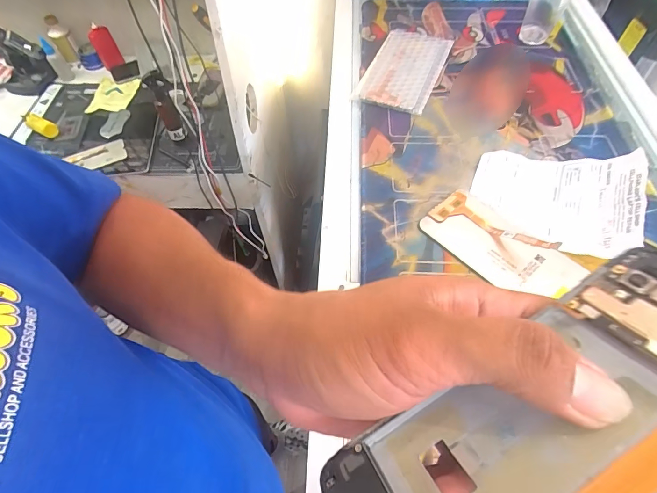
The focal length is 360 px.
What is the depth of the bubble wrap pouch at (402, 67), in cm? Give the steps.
Endpoints: (351, 98), (453, 41)
Actual size ~ 15.6 cm
Size in pixels = sqrt((453 - 351)**2 + (98 - 41)**2) = 117 px
Depth = focal length * actual size / size in pixels = 360 * 15.6 / 117 = 48.0 cm
